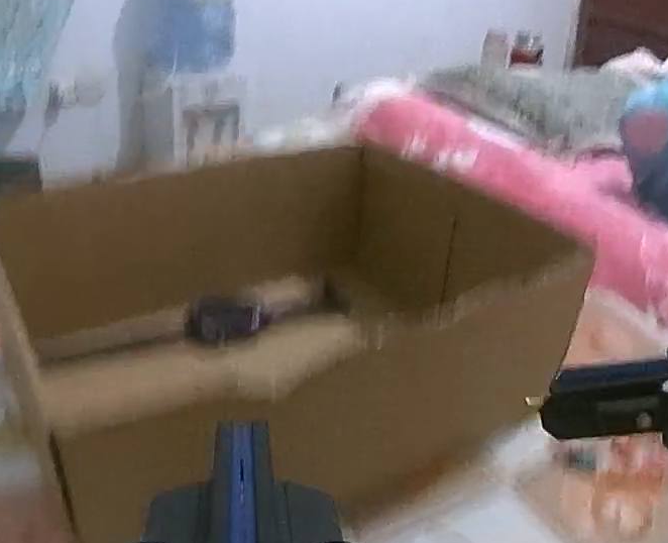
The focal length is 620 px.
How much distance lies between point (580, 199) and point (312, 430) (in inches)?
19.49

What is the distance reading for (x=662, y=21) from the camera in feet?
8.36

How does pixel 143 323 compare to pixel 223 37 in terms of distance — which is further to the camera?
pixel 223 37

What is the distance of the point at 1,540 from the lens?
0.25m

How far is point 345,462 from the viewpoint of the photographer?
0.894 ft

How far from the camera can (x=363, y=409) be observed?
25.9 cm

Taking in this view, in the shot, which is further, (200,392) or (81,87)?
(81,87)

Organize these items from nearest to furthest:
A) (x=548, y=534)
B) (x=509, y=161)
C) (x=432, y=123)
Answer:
(x=548, y=534)
(x=509, y=161)
(x=432, y=123)

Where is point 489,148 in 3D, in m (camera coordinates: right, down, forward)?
(0.192, -0.148, 0.731)

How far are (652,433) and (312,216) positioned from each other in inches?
13.70

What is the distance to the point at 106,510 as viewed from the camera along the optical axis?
7.93 inches

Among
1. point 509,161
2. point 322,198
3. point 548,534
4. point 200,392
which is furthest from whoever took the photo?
point 509,161

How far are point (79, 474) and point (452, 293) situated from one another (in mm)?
305

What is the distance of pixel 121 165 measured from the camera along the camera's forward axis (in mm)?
2001

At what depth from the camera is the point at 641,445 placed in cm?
34.8

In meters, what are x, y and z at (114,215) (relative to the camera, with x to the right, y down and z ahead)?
(-0.143, -0.038, 0.387)

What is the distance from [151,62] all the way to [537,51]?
3.865 ft

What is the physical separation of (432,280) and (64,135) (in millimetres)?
1738

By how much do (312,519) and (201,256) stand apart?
1.190 ft

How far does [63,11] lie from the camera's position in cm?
166.4

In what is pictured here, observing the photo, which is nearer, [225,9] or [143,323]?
[143,323]

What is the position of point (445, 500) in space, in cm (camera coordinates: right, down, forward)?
(6.2, 12.0, 31.2)

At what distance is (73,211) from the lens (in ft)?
1.21
